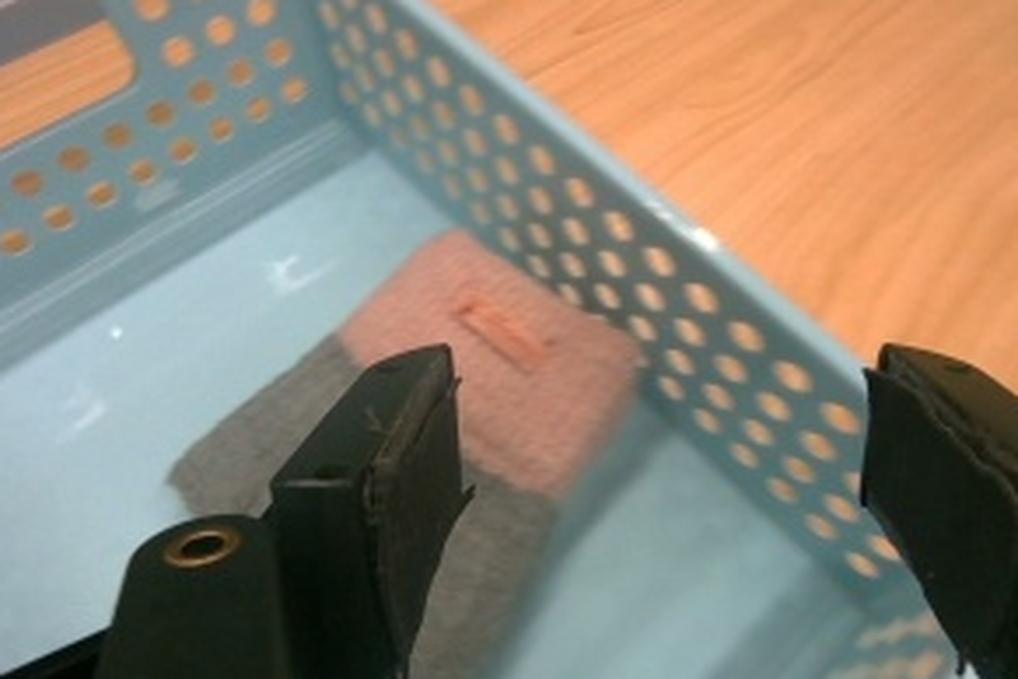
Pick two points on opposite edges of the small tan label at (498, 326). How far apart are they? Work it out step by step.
Physical size ≈ 2.9 cm
Edges: (463, 298), (542, 361)
Apparent size = √((542 − 463)² + (361 − 298)²) = 101 px
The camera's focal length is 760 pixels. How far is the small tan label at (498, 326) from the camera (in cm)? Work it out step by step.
Depth = focal length × physical size ÷ apparent size = 760 × 2.9 ÷ 101 = 21.8 cm
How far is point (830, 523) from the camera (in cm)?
21.0
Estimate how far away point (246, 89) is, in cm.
25.8
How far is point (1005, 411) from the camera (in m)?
0.085
